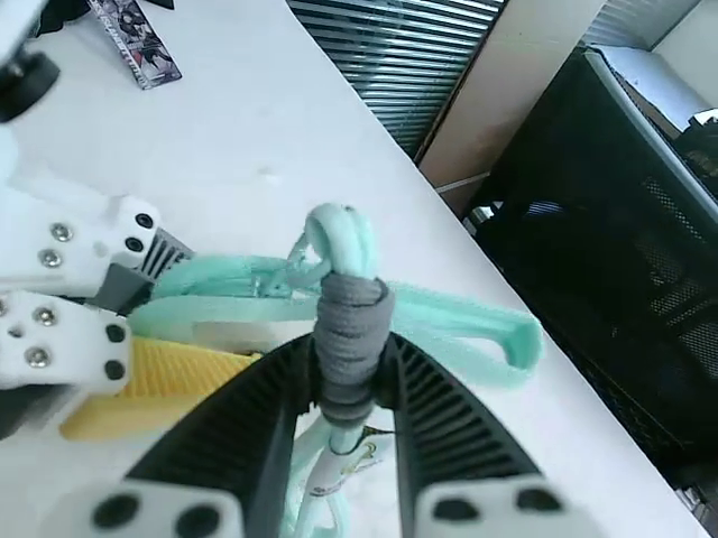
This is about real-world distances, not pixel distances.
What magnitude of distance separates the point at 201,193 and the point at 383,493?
281 millimetres

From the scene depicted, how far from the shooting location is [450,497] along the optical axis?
0.254 ft

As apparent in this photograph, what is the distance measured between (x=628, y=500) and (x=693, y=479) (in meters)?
0.245

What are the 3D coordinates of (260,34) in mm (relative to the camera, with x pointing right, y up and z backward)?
(-137, 296, -638)

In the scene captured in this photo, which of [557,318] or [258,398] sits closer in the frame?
[258,398]

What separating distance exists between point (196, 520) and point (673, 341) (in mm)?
617

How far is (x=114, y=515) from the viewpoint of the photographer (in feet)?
0.231

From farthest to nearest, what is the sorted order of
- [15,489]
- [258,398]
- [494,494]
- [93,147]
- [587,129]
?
[587,129], [93,147], [15,489], [258,398], [494,494]

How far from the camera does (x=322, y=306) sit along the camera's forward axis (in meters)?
0.121

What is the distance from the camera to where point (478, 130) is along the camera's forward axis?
1196 mm

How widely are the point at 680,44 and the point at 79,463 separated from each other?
1890 mm

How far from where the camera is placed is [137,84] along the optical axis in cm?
47.8

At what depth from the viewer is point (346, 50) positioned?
2.963 ft

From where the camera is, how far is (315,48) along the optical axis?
677mm

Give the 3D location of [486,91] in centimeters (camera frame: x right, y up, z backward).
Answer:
(24.8, 38.1, -108.3)

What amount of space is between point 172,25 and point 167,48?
5.0cm

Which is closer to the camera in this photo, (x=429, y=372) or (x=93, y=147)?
(x=429, y=372)

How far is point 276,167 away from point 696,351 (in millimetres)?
487

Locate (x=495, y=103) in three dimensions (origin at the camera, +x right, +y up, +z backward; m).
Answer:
(0.283, 0.375, -1.146)

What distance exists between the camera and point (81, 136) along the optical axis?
1.351ft

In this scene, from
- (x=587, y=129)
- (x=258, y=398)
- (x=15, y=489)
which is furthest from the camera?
(x=587, y=129)

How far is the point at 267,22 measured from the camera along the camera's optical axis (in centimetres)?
66.1
